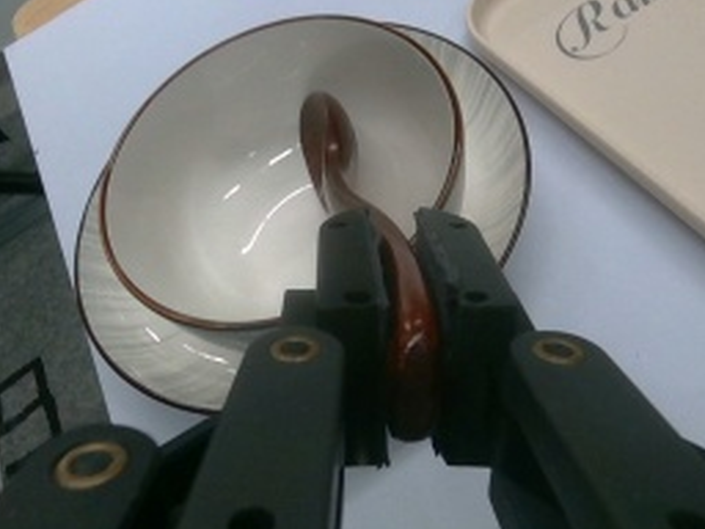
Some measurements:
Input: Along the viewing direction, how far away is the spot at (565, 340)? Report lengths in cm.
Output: Around 8.1 cm.
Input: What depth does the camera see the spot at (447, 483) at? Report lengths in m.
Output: I'd estimate 0.187 m.
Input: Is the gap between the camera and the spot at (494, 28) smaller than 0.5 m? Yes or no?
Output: Yes
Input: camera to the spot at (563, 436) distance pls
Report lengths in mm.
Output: Looks like 63 mm.
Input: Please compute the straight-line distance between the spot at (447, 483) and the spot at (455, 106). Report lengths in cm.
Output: I'd say 11.6 cm.
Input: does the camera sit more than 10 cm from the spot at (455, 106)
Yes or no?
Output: Yes
